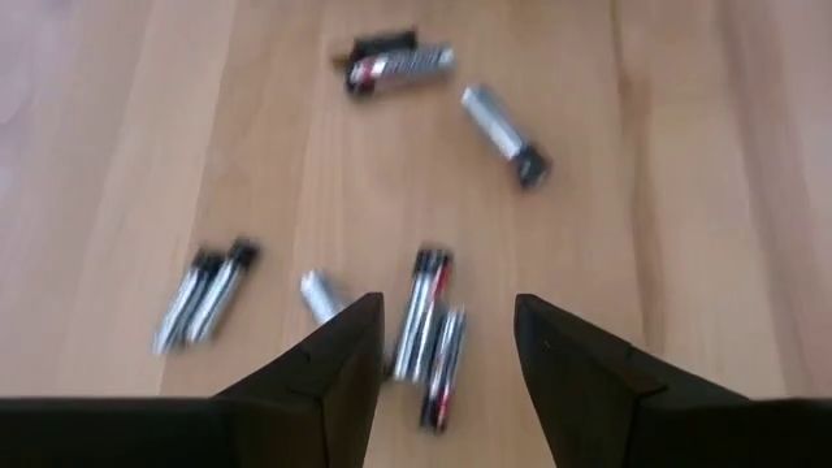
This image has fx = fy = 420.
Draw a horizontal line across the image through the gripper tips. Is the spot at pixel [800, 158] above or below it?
Above
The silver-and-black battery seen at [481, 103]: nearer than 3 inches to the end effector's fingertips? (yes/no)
No
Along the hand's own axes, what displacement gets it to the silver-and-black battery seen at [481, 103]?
0.6 inches to the right, 1.9 inches up and 3.6 inches forward
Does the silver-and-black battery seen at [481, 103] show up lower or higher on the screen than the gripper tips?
Higher
